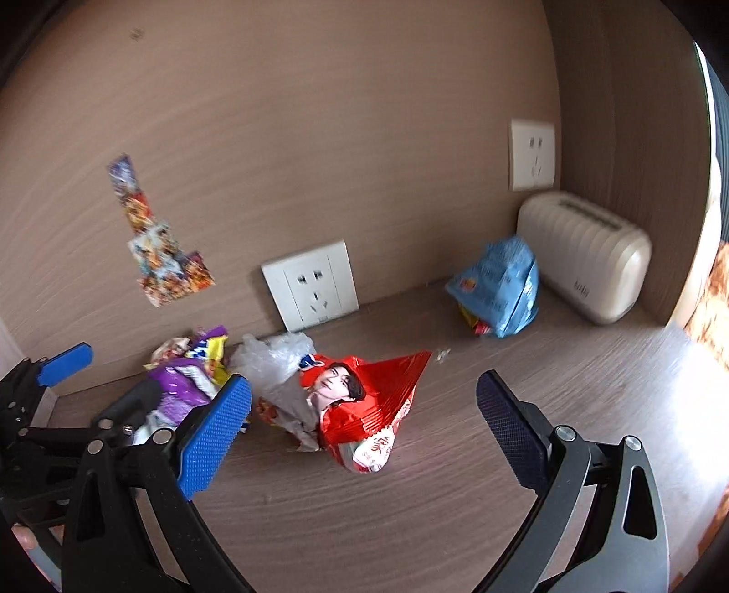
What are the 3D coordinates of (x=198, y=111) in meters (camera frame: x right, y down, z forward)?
(-0.141, -0.161, 0.169)

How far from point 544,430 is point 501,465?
0.400 ft

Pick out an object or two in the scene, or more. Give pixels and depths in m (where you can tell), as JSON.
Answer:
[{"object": "crumpled blue snack bag", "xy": [499, 283], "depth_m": 0.220}, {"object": "brown wood-grain desk", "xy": [456, 525], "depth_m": 0.127}, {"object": "crumpled red snack bag", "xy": [365, 411], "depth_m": 0.152}, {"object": "cream ribbed toaster-like box", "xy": [588, 256], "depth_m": 0.213}, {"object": "clear plastic bag", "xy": [274, 356]}]

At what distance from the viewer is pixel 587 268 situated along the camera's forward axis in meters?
0.219

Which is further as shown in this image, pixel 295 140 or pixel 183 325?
pixel 183 325

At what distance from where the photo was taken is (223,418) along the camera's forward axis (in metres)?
0.084

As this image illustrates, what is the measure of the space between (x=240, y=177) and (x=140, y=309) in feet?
0.624

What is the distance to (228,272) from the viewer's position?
260 millimetres

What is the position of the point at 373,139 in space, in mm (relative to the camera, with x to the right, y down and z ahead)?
(10, -148, 229)

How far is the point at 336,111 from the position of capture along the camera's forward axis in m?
0.206

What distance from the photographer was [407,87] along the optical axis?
20.5 cm

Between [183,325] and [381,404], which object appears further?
[183,325]

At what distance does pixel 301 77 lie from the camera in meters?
0.179

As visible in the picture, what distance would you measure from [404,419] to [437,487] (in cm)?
6.2

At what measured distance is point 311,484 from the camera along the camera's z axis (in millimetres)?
168

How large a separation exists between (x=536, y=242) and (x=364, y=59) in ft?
0.893

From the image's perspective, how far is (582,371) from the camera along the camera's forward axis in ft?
0.631

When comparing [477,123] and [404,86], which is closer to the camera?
[404,86]
